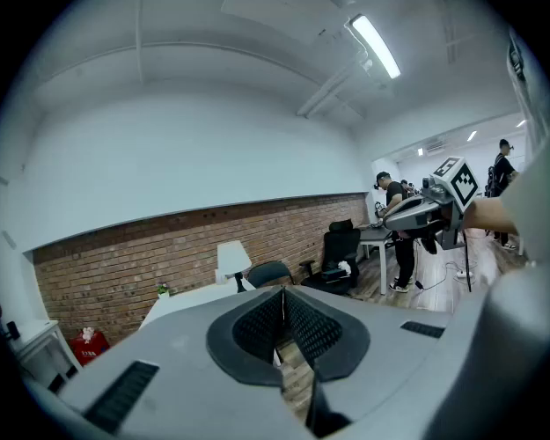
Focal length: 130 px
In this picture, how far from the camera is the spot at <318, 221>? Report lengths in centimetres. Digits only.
182.0
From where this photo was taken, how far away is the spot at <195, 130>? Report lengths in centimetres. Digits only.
102.3
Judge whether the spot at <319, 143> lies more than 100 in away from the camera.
No.
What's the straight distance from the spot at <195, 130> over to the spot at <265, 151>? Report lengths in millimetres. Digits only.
742
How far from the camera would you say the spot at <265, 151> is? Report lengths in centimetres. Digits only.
137.7
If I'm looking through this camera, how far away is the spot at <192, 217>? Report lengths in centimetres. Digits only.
107.6
